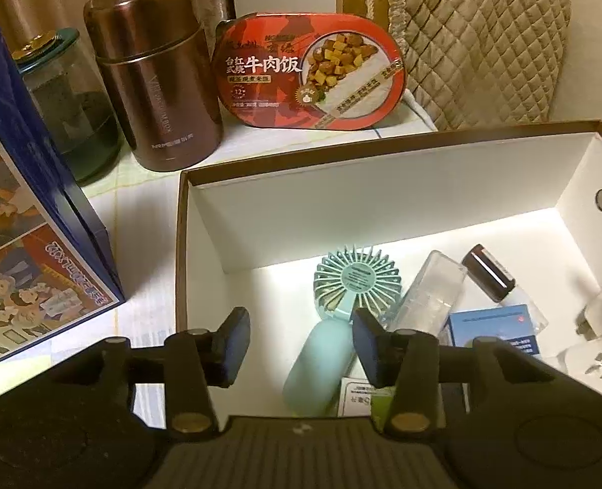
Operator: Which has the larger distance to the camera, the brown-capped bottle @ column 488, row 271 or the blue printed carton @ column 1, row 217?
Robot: The brown-capped bottle.
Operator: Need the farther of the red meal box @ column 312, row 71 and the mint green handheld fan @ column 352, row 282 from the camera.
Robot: The red meal box.
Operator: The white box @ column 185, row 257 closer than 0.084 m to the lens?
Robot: No.
